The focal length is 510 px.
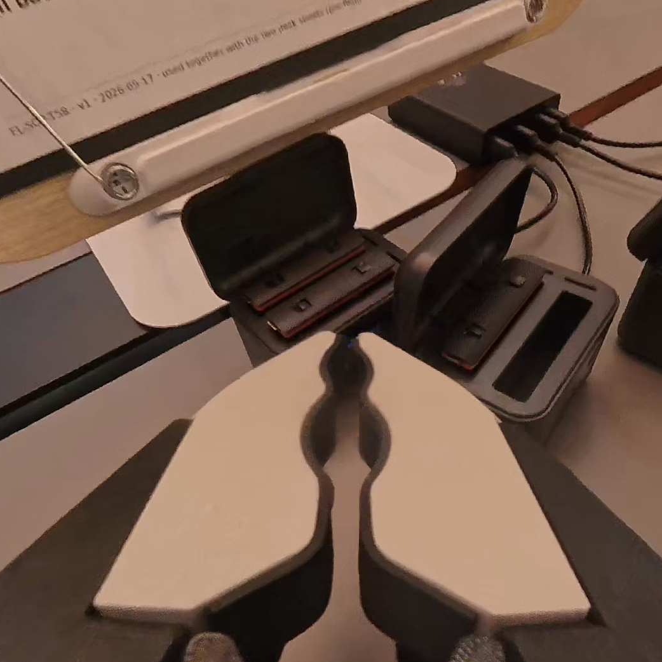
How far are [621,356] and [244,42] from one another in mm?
204

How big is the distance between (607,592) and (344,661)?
131mm

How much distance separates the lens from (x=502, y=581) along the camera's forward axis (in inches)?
2.50

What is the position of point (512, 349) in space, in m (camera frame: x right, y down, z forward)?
(0.065, 0.008, 0.179)

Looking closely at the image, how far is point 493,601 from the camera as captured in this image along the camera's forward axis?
2.40 inches

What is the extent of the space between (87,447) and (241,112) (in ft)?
0.53

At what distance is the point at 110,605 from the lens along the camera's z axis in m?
0.06

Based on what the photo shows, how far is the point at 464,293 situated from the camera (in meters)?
0.20

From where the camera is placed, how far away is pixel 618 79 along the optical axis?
0.40 m

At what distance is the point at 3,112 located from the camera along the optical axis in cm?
17.3

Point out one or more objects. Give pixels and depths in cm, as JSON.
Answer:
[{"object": "black power hub", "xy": [481, 109], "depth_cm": 34.5}]

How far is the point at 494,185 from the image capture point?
0.18m

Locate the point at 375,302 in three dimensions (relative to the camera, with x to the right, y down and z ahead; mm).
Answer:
(19, -10, 207)

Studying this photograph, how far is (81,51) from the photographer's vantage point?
178 mm
